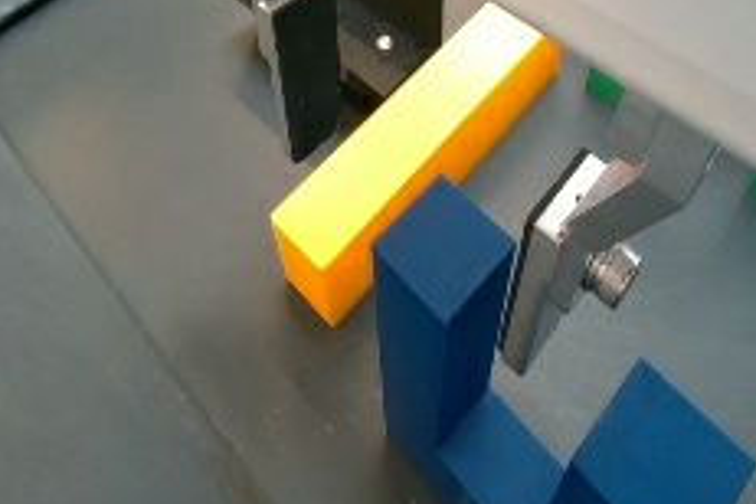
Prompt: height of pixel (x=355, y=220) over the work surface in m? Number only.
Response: 0.037

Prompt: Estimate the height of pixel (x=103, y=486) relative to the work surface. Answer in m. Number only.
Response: 0.048

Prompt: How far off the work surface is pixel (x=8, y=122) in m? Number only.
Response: 0.000

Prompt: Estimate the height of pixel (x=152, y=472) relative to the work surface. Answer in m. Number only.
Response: 0.035

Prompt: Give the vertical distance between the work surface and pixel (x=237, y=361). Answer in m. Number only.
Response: 0.000

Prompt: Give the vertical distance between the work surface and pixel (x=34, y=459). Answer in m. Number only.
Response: 0.059

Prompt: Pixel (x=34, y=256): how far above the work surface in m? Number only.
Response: 0.029

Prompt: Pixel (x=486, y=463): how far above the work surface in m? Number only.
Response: 0.035

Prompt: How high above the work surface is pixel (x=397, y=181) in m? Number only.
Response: 0.037

